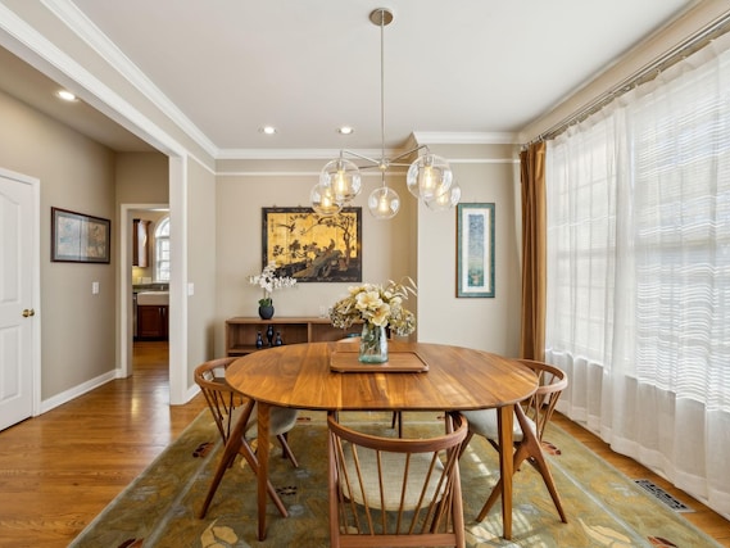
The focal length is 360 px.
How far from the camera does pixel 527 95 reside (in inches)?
120

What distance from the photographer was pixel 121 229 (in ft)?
13.7

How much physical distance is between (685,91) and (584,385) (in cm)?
213

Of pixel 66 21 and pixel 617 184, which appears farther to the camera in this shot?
pixel 617 184

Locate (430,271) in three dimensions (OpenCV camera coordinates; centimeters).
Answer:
(68, -3, 385)

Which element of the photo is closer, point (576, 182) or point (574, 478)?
point (574, 478)

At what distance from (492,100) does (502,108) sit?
0.22m

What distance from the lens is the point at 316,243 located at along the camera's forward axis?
4.32 m

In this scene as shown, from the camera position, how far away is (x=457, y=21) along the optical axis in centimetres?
209

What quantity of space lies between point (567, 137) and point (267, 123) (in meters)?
2.68

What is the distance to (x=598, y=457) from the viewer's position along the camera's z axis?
252 centimetres

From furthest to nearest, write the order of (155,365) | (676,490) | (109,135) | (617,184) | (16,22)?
(155,365)
(109,135)
(617,184)
(676,490)
(16,22)

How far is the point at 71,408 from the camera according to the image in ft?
10.6

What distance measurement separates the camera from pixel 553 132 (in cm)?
329

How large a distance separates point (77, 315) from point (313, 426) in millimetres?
2739

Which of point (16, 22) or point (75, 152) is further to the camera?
point (75, 152)

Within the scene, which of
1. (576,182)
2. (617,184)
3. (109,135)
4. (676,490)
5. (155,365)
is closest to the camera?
(676,490)

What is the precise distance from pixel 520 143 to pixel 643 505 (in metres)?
3.18

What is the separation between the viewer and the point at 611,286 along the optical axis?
2.68 metres

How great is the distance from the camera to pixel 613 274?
105 inches

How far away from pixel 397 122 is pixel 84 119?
9.73ft

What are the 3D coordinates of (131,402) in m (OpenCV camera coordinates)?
(-2.27, 1.24, 3.43)

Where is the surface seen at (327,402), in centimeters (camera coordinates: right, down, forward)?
(-15, 52, 147)
